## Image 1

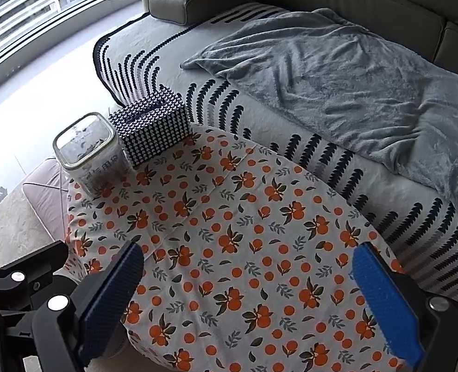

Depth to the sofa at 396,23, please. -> 926 millimeters
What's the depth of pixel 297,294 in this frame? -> 527 millimeters
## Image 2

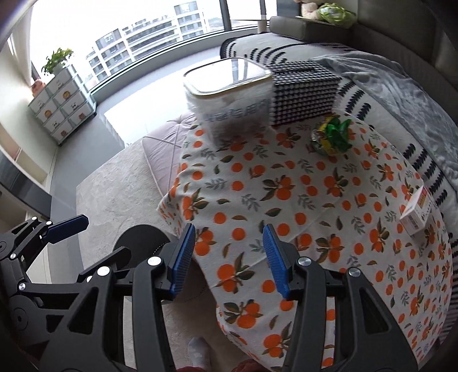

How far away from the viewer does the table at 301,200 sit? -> 279 millimeters
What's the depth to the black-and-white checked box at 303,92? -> 311 millimeters
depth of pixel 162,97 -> 1384 millimeters
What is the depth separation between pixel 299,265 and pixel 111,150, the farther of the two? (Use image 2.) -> 1036 millimeters
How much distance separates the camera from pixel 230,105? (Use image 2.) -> 259 millimeters
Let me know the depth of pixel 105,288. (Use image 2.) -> 53 millimeters
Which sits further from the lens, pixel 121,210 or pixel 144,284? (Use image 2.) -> pixel 121,210
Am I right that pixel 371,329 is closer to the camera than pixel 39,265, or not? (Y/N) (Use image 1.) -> N
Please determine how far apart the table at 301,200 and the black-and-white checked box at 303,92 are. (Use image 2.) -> 227 millimeters
